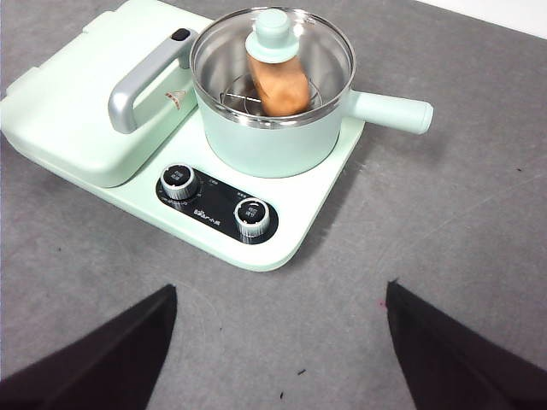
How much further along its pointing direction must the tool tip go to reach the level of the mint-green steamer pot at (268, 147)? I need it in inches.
Around 9.9 inches forward.
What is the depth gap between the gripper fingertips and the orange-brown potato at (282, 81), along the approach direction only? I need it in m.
Around 0.277 metres forward.
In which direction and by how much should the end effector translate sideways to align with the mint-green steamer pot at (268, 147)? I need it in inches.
0.4 inches left or so.
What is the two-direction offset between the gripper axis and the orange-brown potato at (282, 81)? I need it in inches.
Move 0.1 inches right and 1.9 inches up.
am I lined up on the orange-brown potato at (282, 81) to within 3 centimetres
no
